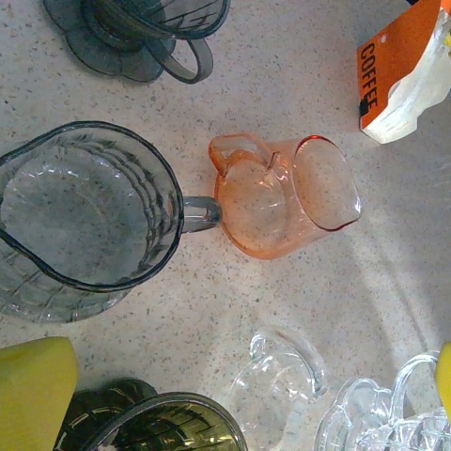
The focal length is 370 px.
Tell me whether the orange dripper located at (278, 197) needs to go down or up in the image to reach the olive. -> down
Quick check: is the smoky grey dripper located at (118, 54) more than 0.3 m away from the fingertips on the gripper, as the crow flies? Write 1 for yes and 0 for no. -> 0
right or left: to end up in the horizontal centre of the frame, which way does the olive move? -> right
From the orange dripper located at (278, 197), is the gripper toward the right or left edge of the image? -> left
